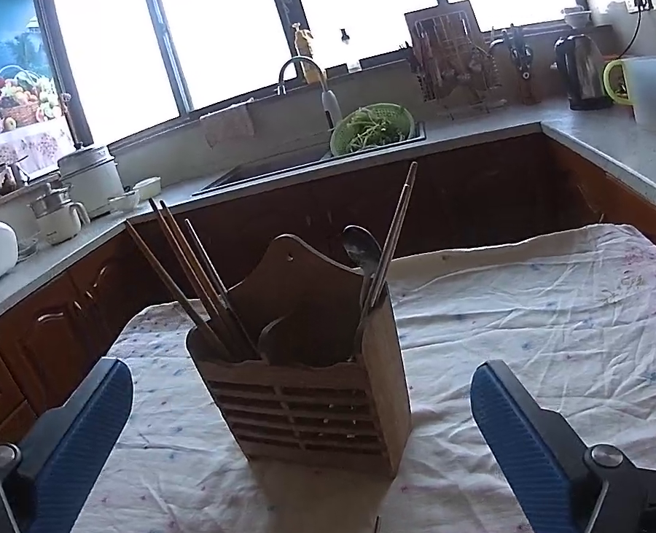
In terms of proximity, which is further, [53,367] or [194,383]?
[53,367]

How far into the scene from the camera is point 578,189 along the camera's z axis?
939mm

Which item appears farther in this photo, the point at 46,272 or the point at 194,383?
the point at 46,272

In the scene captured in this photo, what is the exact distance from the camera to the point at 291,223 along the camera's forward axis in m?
1.409

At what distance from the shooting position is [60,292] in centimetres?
118.1

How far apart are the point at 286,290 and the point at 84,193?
1.680 m

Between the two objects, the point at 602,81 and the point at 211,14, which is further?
the point at 211,14

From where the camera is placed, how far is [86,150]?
1.692 metres

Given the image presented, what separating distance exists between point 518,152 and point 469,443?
1059 millimetres

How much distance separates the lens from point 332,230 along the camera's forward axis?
139.7 cm

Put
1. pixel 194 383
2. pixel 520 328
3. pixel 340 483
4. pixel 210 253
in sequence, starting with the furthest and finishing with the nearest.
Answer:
1. pixel 210 253
2. pixel 194 383
3. pixel 520 328
4. pixel 340 483

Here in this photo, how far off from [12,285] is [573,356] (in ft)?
4.455

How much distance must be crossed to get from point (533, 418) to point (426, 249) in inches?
51.49

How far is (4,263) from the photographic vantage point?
1.192 m

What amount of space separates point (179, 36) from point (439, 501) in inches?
88.68

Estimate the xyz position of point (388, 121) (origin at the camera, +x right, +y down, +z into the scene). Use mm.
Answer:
(212, -496, 1483)

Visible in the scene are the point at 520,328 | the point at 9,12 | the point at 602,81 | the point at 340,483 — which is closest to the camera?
the point at 340,483

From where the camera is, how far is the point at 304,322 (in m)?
0.344

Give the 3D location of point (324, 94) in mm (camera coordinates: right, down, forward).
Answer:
(-7, -652, 1624)

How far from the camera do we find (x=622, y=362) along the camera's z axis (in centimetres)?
34.2

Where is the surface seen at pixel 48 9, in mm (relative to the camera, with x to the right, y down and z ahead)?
(-1579, -1447, 1879)

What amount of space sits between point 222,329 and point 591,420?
0.312m

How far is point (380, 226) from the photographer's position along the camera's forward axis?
136.2 centimetres
